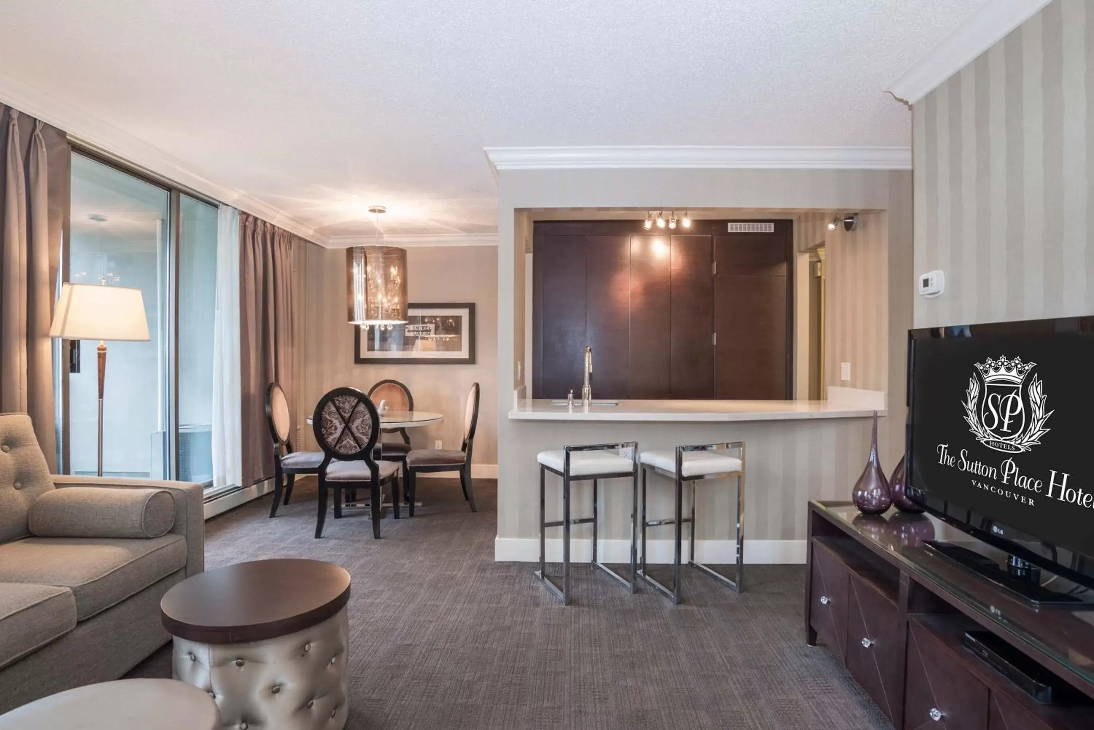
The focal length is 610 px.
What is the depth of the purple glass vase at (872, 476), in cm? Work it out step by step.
Endpoints: (874, 411), (887, 510)
Real size ≈ 38.1 cm
Apparent size = sqrt((887 - 874)^2 + (510 - 411)^2) = 100 px
Depth = focal length * real size / apparent size = 610 * 38.1 / 100 = 232.4 cm
